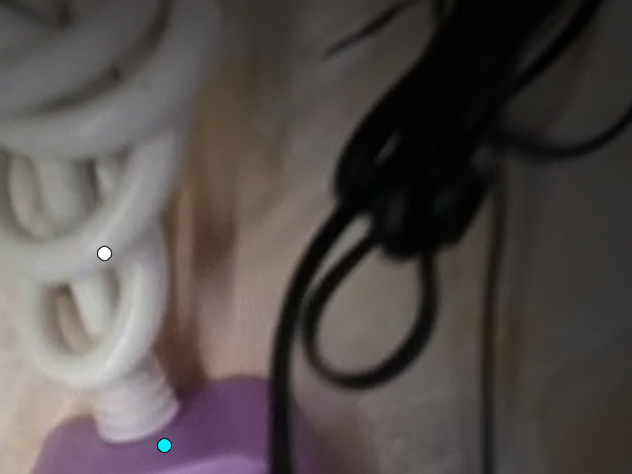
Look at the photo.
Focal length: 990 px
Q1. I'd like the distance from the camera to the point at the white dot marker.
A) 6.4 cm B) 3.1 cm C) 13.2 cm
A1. C

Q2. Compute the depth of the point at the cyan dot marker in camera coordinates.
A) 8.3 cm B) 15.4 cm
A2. B

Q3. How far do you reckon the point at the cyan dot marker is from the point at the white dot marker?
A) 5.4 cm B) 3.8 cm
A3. B

